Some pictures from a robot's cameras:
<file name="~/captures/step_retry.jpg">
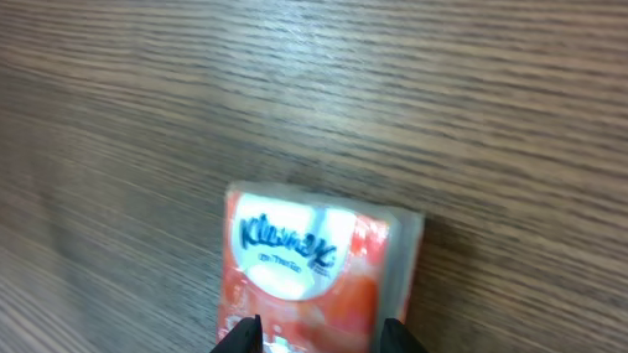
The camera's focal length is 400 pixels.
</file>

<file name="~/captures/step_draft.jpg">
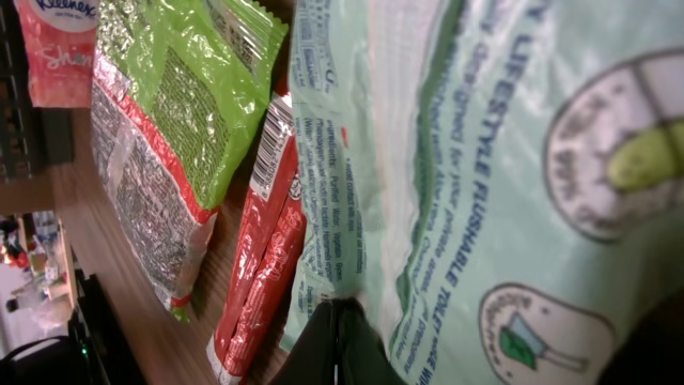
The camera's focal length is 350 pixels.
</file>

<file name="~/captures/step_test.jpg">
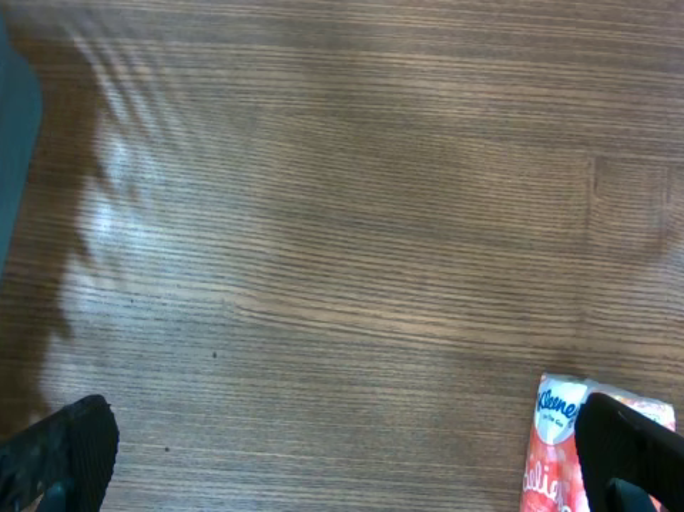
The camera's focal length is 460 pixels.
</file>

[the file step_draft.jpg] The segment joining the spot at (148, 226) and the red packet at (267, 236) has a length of 9 cm.
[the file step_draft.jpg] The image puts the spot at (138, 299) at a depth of 31 cm.
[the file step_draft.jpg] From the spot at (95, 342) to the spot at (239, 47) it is 41 cm.
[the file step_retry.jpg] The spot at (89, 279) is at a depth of 20 cm.
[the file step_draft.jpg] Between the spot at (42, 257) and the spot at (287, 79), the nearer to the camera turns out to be the spot at (287, 79).
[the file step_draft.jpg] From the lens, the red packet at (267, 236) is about 12 cm away.
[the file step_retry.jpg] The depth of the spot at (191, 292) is 16 cm.
